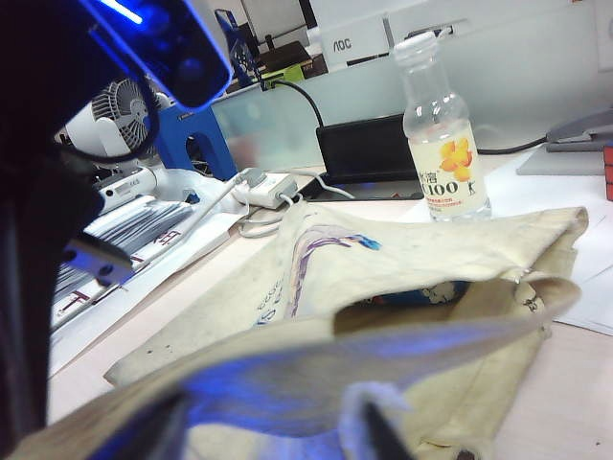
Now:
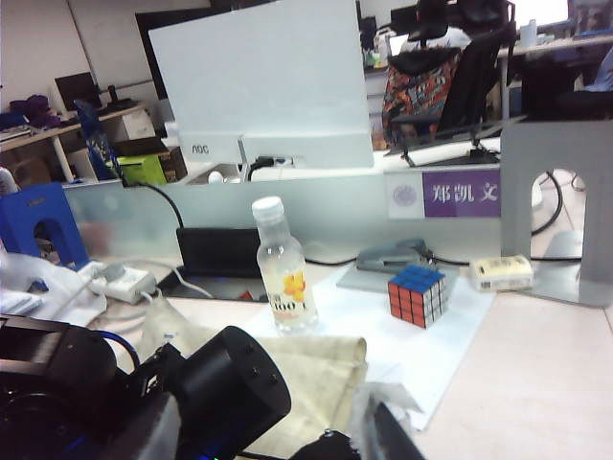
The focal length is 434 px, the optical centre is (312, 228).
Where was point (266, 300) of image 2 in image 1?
[420, 196]
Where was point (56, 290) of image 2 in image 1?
[205, 199]
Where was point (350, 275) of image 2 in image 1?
[537, 159]
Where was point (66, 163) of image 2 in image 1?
hidden
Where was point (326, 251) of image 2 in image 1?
[500, 137]
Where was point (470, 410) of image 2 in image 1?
out of view
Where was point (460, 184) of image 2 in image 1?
out of view
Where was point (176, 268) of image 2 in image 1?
[319, 175]
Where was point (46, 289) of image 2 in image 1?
[198, 200]
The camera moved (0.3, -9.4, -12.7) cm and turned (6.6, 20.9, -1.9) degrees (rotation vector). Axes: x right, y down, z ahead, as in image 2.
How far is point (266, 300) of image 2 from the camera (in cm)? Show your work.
Match in image 1: (420, 196)
Lens distortion: small
Without the rotation = (420, 196) rotated by (-6.6, -20.9, 1.9) degrees = (259, 248)
Disparity in y = 248 − 300 = -52 px
Pixels from centre = 248 − 228 = 20 px
Depth = (focal length × move down − pixels from centre × move ahead) ÷ disparity = (434 × (-9.4) − 20 × (-12.7)) ÷ (-52) = (-4079.6 − (-254)) ÷ (-52) = -3825.6 ÷ (-52) = 73.6 cm
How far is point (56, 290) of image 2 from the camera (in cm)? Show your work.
Match in image 1: (205, 199)
Lens distortion: small
Without the rotation = (205, 199) rotated by (-6.6, -20.9, 1.9) degrees = (12, 242)
Disparity in y = 242 − 290 = -48 px
Pixels from centre = 242 − 228 = 14 px
Depth = (focal length × move down − pixels from centre × move ahead) ÷ disparity = (434 × (-9.4) − 14 × (-12.7)) ÷ (-48) = (-4079.6 − (-177.8)) ÷ (-48) = -3901.8 ÷ (-48) = 81.3 cm
